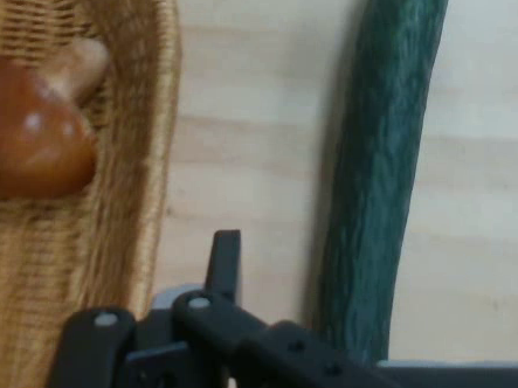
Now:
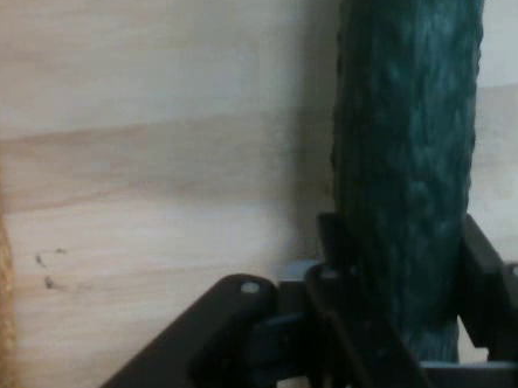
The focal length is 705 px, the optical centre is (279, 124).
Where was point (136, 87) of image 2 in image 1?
[250, 98]
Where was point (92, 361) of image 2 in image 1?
[184, 269]
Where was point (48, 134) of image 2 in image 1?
[190, 117]
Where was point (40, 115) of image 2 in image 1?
[188, 104]
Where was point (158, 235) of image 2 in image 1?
[244, 194]
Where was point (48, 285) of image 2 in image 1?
[168, 212]
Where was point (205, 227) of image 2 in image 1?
[275, 195]
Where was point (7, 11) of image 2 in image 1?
[183, 38]
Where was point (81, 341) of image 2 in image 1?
[180, 254]
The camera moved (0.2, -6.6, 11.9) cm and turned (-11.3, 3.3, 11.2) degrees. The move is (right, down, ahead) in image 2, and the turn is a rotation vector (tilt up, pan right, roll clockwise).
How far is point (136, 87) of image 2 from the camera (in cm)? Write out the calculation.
Same point in image 1: (250, 98)
Lens distortion: small
With the camera's turn undone = (250, 98) rotated by (11.3, -3.3, -11.2) degrees = (189, -33)
Disparity in y = -33 - 87 = -120 px
Pixels from centre = -33 - 124 = -157 px
Depth = (focal length · move down - pixels from centre · move ahead) / disparity = (705 · (-6.6) - (-157) · 11.9) / (-120) = (-4653 - (-1868.3)) / (-120) = -2784.7 / (-120) = 23.2 cm
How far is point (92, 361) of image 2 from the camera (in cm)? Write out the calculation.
Same point in image 1: (184, 269)
Lens distortion: small
With the camera's turn undone = (184, 269) rotated by (11.3, -3.3, -11.2) degrees = (161, 149)
Disparity in y = 149 - 361 = -212 px
Pixels from centre = 149 - 124 = 25 px
Depth = (focal length · move down - pixels from centre · move ahead) / disparity = (705 · (-6.6) - 25 · 11.9) / (-212) = (-4653 - 297.5) / (-212) = -4950.5 / (-212) = 23.4 cm
